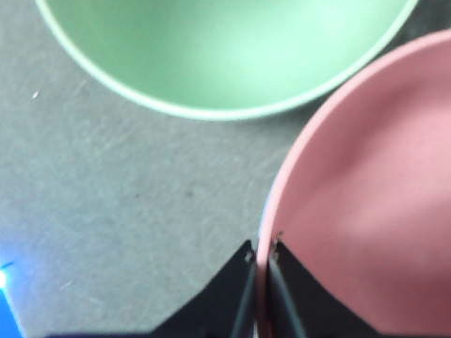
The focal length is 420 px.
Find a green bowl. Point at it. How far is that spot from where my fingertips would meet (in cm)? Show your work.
Where the fingertips would meet: pixel (262, 251), depth ≈ 13.4 cm
Green bowl: pixel (208, 32), depth ≈ 21.4 cm
Ahead = object depth - fingertip depth = 21.4 - 13.4 = 8.0 cm
Right of the fingertips ≈ -2.7 cm
Down from the fingertips ≈ -9.5 cm
Straight-line distance = sqrt(ahead^2 + right^2 + down^2) = sqrt(8.0^2 + (-2.7)^2 + (-9.5)^2) = 12.7 cm
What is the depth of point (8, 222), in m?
0.223
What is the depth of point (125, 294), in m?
0.216
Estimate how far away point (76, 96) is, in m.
0.223
